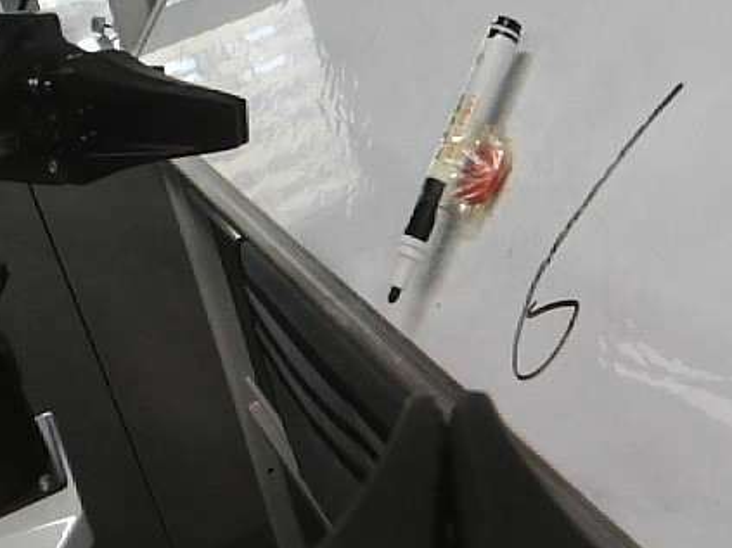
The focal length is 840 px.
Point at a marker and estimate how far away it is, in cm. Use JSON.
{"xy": [499, 47], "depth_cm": 37.6}
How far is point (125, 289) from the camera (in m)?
1.107
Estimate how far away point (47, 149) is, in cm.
35.9
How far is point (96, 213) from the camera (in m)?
1.056
